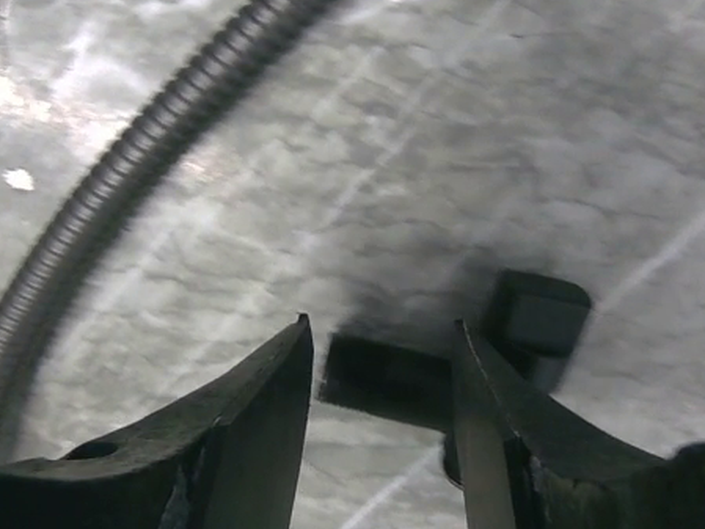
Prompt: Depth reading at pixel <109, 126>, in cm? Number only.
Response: 15.7

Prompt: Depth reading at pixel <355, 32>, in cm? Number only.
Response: 14.6

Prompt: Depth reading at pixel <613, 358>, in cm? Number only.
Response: 17.8

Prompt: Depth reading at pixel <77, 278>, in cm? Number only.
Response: 17.5

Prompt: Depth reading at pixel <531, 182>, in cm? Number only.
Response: 15.8

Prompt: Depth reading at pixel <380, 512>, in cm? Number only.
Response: 20.5

